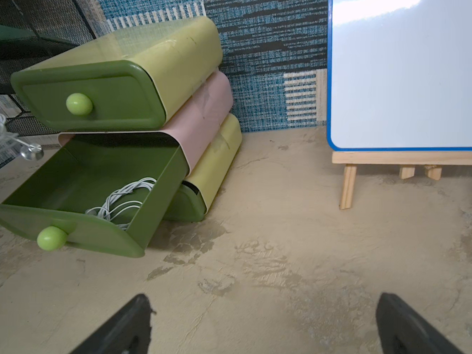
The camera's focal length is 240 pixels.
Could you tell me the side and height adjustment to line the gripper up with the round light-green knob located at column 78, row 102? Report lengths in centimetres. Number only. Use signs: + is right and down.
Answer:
-21.6, -3.3
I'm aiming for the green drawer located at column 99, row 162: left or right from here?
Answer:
left
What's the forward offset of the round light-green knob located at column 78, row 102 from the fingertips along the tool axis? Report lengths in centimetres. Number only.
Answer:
21.4
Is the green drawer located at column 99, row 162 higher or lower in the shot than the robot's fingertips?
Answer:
higher
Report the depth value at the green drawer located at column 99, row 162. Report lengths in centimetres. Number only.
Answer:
39.0
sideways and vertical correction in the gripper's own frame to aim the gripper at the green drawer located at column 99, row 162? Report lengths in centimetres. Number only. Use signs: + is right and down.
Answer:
-27.3, 7.1
